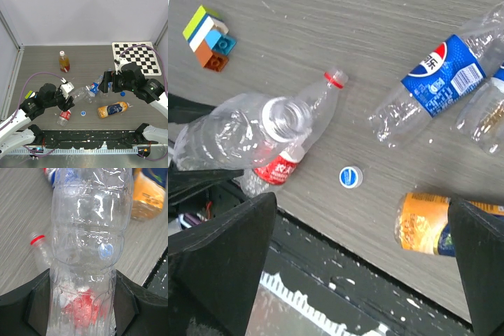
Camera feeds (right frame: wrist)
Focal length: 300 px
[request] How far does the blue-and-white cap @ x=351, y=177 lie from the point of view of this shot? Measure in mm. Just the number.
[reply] 422
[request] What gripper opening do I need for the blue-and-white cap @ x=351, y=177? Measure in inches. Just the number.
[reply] 1.3
